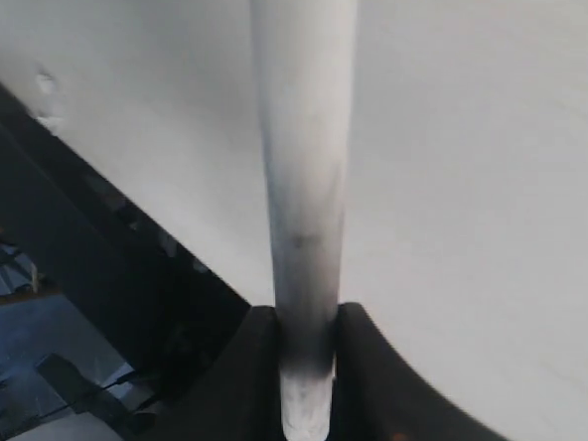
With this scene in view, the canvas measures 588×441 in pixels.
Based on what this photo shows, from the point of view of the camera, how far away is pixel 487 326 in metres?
0.168

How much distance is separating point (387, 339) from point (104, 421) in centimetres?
23.4

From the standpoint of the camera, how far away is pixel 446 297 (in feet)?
0.574

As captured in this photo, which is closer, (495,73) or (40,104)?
(495,73)

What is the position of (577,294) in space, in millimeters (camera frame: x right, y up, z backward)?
(84, -22, -146)

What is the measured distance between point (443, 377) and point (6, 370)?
284.2cm

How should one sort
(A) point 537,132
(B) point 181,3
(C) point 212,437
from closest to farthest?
(C) point 212,437 < (A) point 537,132 < (B) point 181,3

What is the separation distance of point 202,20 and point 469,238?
143mm

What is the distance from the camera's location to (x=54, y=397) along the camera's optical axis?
14.23 inches

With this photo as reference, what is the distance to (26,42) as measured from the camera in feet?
1.043

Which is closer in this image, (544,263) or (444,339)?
(544,263)

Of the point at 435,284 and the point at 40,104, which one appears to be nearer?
the point at 435,284

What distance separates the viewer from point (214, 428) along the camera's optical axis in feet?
0.229

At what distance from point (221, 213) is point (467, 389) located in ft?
0.435

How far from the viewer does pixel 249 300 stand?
24.8 centimetres

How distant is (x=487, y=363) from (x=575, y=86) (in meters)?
0.096

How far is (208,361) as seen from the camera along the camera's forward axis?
412 mm

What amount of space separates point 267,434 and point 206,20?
0.174m

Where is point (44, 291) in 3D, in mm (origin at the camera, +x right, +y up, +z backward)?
(-908, -257, -1813)

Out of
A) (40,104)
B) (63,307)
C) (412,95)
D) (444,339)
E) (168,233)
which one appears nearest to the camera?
(412,95)

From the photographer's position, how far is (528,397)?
0.166 m

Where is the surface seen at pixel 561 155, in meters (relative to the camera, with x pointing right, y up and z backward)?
(0.075, 0.018, -0.137)

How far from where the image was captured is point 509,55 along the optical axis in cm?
13.7
